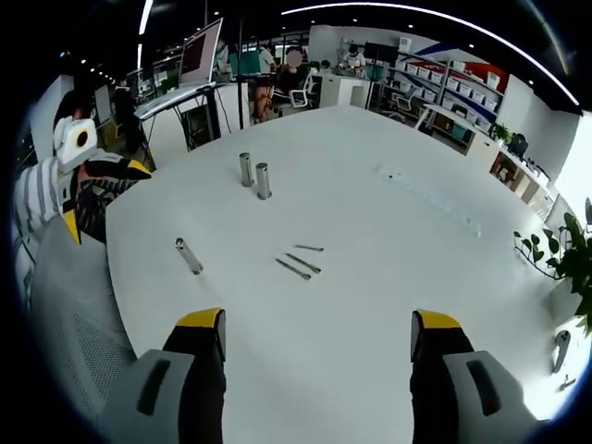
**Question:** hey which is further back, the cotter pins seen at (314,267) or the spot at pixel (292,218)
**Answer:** the spot at pixel (292,218)

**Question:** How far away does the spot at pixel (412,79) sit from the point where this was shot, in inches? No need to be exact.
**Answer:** around 127 in

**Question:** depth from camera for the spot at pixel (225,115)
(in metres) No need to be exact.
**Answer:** around 1.60 m

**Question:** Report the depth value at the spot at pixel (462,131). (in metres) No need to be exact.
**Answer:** around 2.96 m

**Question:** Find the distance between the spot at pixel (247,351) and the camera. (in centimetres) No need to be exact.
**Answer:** around 18 cm

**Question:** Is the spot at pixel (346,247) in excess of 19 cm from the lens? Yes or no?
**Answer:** yes

